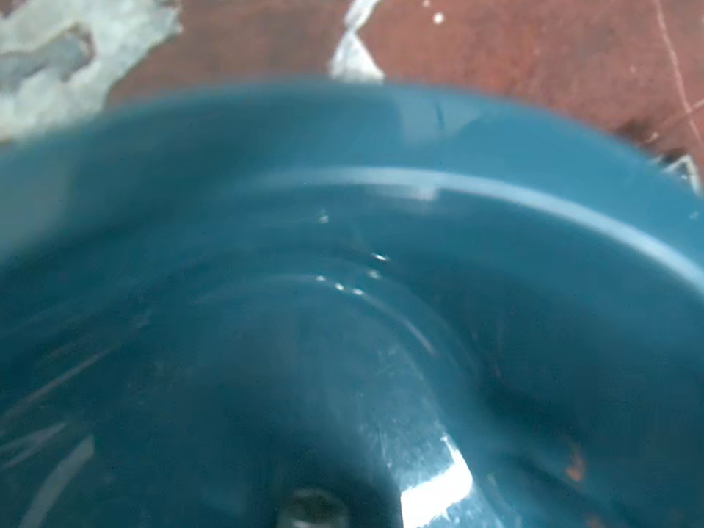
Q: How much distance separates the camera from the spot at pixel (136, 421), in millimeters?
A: That's 87 mm.
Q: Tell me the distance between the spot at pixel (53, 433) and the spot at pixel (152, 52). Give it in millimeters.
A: Around 65 mm, point to point.
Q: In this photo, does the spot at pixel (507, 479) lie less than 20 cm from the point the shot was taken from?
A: yes
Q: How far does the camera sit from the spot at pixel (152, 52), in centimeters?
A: Depth: 9 cm.
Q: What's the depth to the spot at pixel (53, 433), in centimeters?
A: That's 8 cm.
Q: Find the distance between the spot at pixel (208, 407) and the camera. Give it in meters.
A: Maybe 0.09 m.
